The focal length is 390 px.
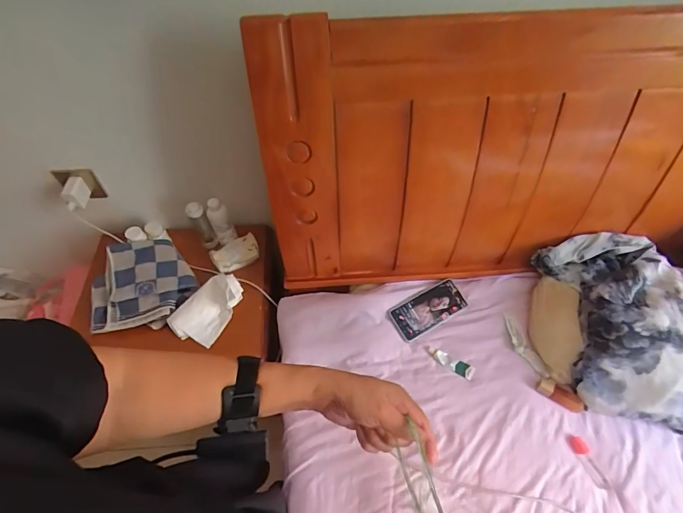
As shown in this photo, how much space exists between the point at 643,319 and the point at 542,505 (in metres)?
0.369

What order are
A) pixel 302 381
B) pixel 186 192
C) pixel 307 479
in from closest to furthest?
pixel 302 381 → pixel 307 479 → pixel 186 192

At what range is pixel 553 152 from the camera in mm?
706

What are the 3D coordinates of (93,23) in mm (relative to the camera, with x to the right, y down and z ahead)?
(-447, -419, 708)

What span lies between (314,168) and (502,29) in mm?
336

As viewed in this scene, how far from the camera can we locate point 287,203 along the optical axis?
702 millimetres

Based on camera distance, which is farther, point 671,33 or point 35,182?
point 35,182

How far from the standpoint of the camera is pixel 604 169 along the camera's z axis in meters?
0.727

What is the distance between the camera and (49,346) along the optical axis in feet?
1.008

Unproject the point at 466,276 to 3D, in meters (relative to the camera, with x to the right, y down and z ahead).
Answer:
(0.282, 0.046, 0.887)

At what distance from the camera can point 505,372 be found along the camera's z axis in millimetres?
774

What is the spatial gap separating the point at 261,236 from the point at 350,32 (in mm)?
596

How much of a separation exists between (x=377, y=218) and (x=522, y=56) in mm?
354

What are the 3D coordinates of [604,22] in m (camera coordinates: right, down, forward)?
(0.376, -0.334, 0.562)

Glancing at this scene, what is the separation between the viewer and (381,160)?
2.324ft

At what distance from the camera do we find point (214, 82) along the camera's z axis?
663 mm

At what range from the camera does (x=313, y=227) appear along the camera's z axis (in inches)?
29.23

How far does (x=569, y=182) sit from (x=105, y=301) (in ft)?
3.294

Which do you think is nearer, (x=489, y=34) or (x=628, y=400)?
(x=489, y=34)

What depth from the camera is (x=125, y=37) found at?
2.246ft

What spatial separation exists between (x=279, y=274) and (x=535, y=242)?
62.3cm

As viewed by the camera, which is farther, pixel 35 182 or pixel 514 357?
pixel 35 182

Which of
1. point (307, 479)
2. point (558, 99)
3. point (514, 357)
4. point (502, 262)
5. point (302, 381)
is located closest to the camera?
point (302, 381)
